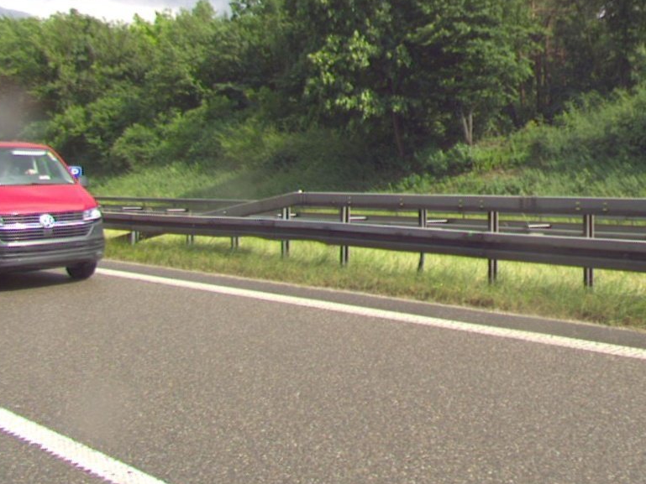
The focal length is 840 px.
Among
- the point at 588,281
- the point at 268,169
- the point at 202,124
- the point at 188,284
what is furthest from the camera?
the point at 202,124

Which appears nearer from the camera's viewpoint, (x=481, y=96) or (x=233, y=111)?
(x=481, y=96)

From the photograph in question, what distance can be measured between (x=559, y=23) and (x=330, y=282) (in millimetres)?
46140

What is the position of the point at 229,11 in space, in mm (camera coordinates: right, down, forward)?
(-8077, -19743, 74412)

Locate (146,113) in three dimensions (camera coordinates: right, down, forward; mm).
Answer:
(-14640, -10615, 73257)

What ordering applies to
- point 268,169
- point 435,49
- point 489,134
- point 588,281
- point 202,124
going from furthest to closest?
point 202,124, point 268,169, point 489,134, point 435,49, point 588,281

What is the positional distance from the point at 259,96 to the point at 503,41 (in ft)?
67.9

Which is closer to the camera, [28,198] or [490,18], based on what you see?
[28,198]

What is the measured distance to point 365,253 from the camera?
12449mm

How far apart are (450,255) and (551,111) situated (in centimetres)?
4074

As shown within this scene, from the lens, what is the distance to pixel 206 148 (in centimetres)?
6284

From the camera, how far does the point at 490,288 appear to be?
9.02 meters

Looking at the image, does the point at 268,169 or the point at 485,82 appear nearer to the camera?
the point at 485,82

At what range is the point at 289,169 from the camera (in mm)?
55823

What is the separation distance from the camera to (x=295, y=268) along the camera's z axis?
11673mm

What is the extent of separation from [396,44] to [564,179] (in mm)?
12069

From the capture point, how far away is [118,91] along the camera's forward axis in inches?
3087

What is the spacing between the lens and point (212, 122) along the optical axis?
73.6m

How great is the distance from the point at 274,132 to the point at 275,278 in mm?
50049

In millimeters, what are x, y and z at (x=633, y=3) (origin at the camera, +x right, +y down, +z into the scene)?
(17749, -13238, 45252)

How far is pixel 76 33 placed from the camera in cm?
8283

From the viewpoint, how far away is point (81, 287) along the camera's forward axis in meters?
11.8

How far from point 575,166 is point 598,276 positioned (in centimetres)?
2938
